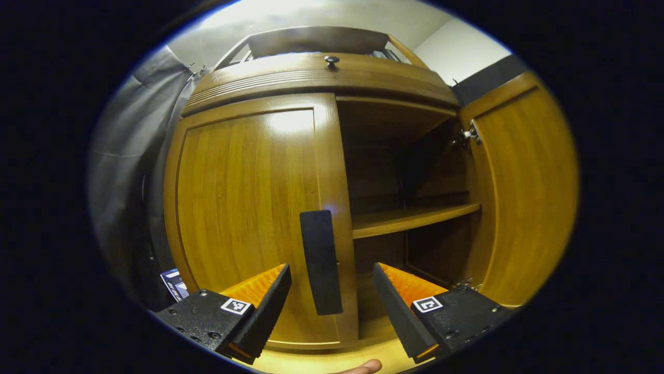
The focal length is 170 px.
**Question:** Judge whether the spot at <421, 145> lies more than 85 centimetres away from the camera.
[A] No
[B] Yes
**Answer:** [A] No

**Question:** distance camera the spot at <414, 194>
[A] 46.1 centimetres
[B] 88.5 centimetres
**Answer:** [A] 46.1 centimetres

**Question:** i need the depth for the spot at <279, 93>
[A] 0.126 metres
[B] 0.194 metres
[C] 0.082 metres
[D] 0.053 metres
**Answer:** [B] 0.194 metres

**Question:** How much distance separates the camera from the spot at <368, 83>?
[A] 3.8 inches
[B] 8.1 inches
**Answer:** [B] 8.1 inches

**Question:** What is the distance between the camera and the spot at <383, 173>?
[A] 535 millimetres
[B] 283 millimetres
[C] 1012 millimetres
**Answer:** [A] 535 millimetres

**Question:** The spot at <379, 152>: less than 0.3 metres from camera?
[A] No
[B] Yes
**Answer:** [A] No

